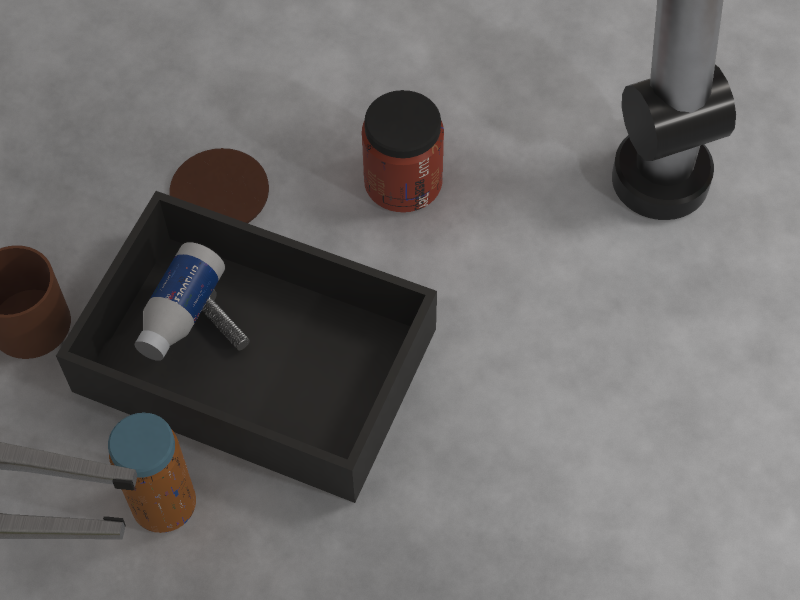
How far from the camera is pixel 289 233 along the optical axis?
1517 millimetres

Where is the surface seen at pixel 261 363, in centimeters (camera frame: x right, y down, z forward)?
(-13.5, 6.2, 143.8)

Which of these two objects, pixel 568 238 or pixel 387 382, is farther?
pixel 568 238

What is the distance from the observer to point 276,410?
141.2 centimetres

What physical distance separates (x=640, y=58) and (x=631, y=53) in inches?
0.46

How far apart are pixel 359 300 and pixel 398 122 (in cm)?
18.0

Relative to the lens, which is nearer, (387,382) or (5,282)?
(387,382)

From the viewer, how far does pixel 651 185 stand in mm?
1501

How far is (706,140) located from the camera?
1433 mm

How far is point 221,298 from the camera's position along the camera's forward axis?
147.5cm

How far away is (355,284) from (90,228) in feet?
0.97

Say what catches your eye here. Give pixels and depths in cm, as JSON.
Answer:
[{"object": "jar", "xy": [403, 151], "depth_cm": 143.5}, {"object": "bottle", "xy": [178, 299], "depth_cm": 138.4}]

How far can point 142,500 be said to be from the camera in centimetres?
128.2

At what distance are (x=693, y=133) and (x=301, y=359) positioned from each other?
438mm

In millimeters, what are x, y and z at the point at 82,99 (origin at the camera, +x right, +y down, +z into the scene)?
(-347, -219, 1606)

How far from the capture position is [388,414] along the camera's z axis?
4.508 ft

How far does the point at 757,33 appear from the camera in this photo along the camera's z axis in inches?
64.79
